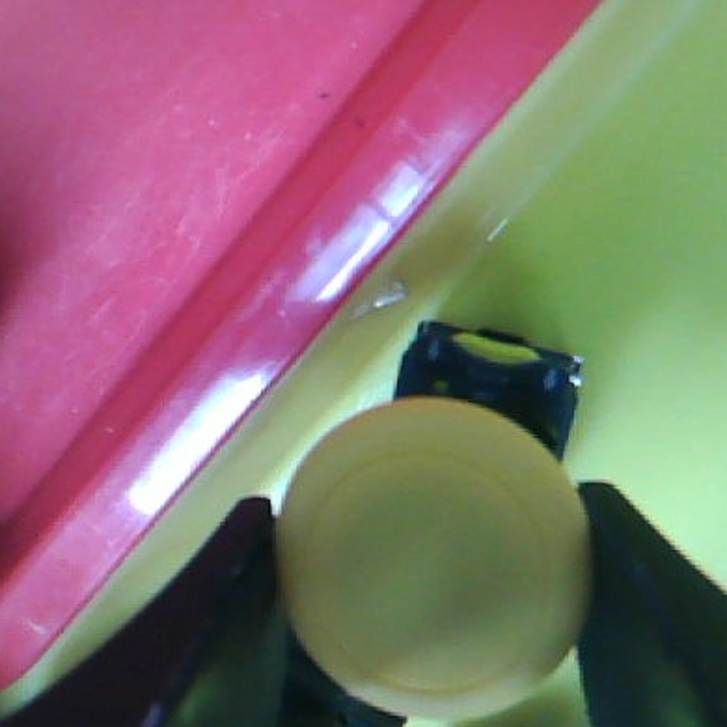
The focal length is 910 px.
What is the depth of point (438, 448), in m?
0.103
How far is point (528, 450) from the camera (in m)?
0.104
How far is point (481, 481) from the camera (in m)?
0.102
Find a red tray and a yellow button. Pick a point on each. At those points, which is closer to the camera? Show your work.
Red tray: at (151, 112), depth: about 17.1 cm
Yellow button: at (433, 526), depth: about 10.3 cm
Comparison: 10.3 < 17.1
Answer: yellow button
